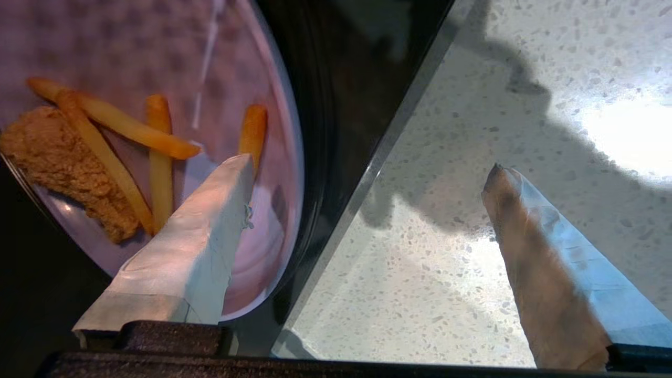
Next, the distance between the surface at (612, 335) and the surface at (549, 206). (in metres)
0.043
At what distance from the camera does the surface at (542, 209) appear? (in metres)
0.100
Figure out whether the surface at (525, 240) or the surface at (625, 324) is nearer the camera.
surface at (625, 324)
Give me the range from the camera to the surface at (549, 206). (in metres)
0.101
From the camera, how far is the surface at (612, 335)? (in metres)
0.066
